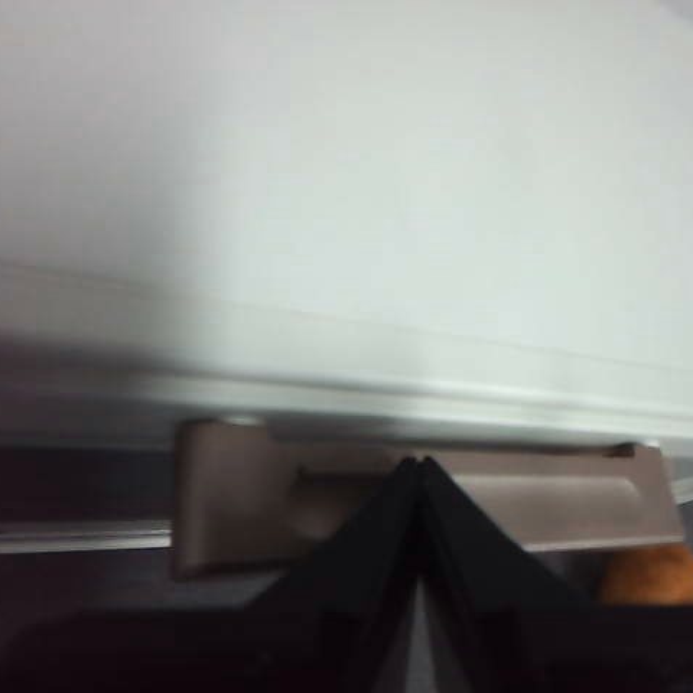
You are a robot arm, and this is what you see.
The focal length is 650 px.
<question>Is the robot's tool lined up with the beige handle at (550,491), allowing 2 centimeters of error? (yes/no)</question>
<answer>No</answer>
